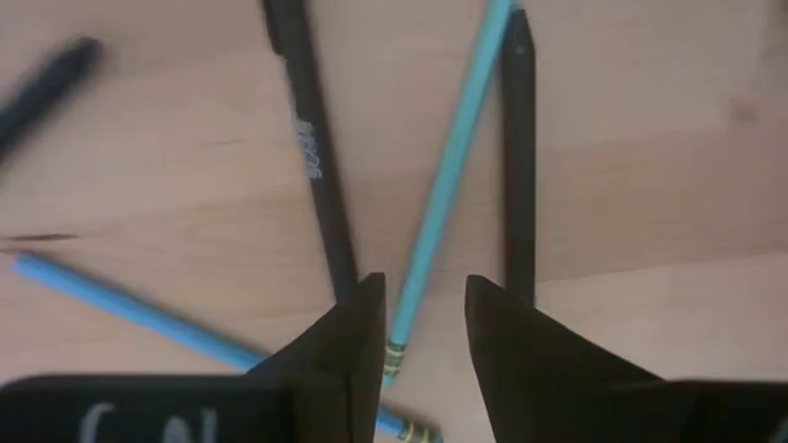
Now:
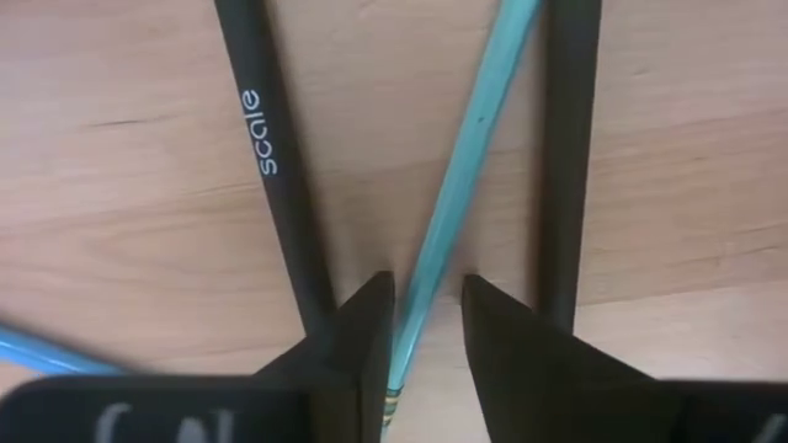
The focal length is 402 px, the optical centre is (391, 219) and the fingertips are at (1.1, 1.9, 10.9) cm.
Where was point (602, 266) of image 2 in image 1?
[553, 250]
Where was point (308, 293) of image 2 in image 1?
[338, 269]
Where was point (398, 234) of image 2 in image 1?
[401, 222]
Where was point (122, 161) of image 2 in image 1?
[215, 170]
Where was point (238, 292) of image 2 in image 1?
[288, 268]
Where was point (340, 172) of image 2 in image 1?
[361, 177]
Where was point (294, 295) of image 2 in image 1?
[329, 271]
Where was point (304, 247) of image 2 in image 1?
[337, 231]
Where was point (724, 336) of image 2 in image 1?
[654, 308]
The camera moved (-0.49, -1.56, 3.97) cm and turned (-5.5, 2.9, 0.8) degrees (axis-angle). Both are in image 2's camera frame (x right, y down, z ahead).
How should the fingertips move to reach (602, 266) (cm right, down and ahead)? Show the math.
Same point in image 1: (553, 250)
Lens distortion: small
Corrected for the turn = (553, 250) rotated by (5.5, -2.9, -0.8) degrees = (530, 209)
Disparity in x = 530 − 602 = -72 px
Pixels from centre = 530 − 391 = 139 px
Depth = (focal length × move right − pixels from centre × move ahead) / disparity = (402 × (-0.49) − 139 × 3.97) / (-72) = (-196.98 − 551.83) / (-72) = -748.81 / (-72) = 10.4 cm
Right of the camera = (x − centre x) × depth / focal length = (602 − 391) × 10.4 / 402 = 5.5 cm
Down from the camera = (y − centre y) × depth / focal length = (266 − 219) × 10.4 / 402 = 1.2 cm
Offset = (right, down, depth) − fingertips = (5.5, 1.2, 10.4) − (1.1, 1.9, 10.9) = (4.4, -0.7, -0.5) cm
Between the fingers? maybe
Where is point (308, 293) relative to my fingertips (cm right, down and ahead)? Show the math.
Same point in image 1: (338, 269)
Lens distortion: small
Corrected for the turn = (338, 269) rotated by (5.5, -2.9, -0.8) degrees = (318, 231)
Disparity in y = 231 − 293 = -62 px
Pixels from centre = 231 − 219 = 12 px
Depth = (focal length × move down − pixels from centre × move ahead) / disparity = (402 × (-1.56) − 12 × 3.97) / (-62) = (-627.12 − 47.64) / (-62) = -674.76 / (-62) = 10.9 cm
Right of the camera = (x − centre x) × depth / focal length = (308 − 391) × 10.9 / 402 = -2.3 cm
Down from the camera = (y − centre y) × depth / focal length = (293 − 219) × 10.9 / 402 = 2.0 cm
Offset = (right, down, depth) − fingertips = (-2.3, 2.0, 10.9) − (1.1, 1.9, 10.9) = (-3.4, 0.1, 0.0) cm
Between the fingers? maybe
